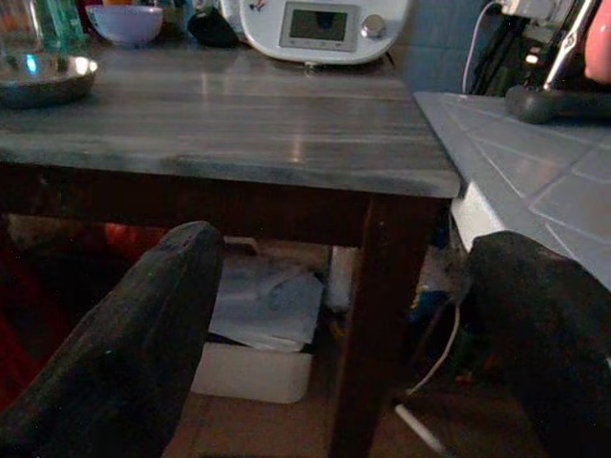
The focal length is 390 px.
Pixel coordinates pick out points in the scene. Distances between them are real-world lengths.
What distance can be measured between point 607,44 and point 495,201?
14.97 inches

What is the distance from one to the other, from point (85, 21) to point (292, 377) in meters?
0.83

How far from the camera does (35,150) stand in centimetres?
32.7

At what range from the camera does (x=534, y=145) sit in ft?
1.30

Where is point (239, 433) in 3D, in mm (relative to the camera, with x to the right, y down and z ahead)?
(-145, 462, 853)

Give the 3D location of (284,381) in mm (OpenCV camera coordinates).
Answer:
(-44, 350, 864)

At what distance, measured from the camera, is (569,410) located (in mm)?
65

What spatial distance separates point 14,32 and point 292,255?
0.66 metres

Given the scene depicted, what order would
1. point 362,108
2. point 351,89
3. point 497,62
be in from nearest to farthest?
1. point 362,108
2. point 351,89
3. point 497,62

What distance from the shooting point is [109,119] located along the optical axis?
390 millimetres

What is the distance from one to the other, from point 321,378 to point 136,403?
0.99 m

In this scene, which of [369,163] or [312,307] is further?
[312,307]

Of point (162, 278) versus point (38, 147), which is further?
point (38, 147)

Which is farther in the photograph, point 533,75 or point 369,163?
point 533,75

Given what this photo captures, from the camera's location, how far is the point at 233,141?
13.84 inches

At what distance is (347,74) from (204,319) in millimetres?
621

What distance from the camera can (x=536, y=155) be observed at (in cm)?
37.1

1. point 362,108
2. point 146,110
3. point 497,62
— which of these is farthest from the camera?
point 497,62

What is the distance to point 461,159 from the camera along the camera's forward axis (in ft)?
1.15

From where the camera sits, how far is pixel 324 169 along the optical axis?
0.32 metres

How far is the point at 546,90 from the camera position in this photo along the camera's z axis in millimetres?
457

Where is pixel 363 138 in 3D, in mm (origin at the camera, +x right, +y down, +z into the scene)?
(58, -85, 378)

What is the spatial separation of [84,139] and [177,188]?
0.09 m
